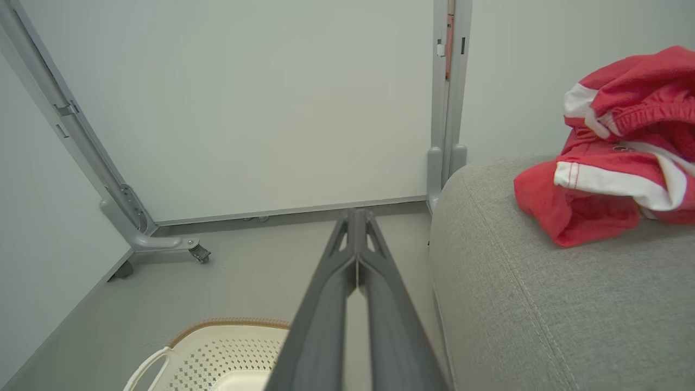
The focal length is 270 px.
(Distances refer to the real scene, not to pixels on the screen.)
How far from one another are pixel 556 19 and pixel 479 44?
172 mm

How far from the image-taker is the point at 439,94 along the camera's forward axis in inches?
26.49

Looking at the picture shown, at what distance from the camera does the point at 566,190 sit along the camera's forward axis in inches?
9.45

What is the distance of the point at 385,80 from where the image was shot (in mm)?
655

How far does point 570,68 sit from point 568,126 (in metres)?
0.152

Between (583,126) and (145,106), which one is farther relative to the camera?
(145,106)

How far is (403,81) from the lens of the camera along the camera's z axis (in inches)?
25.83

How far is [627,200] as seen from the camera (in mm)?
228

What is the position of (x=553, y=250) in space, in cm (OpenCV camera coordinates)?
(20.3, 5.4, 25.8)

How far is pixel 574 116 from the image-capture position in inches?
11.26

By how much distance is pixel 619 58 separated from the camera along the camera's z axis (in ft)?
1.971

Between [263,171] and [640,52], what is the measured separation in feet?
3.321

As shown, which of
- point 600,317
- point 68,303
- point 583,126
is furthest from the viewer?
point 68,303

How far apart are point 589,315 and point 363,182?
63.7 centimetres

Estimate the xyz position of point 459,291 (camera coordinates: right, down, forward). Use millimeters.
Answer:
(142, 122, 334)

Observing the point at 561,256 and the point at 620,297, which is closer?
the point at 620,297

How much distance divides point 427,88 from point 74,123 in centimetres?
94.8

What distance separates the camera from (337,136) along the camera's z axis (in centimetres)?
73.4

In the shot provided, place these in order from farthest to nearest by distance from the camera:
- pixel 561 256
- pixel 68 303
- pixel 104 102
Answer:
pixel 104 102
pixel 68 303
pixel 561 256

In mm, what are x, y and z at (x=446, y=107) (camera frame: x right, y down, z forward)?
(259, -229, 692)

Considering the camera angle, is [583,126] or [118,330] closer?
[583,126]

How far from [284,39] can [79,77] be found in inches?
22.02

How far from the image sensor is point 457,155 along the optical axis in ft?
2.437
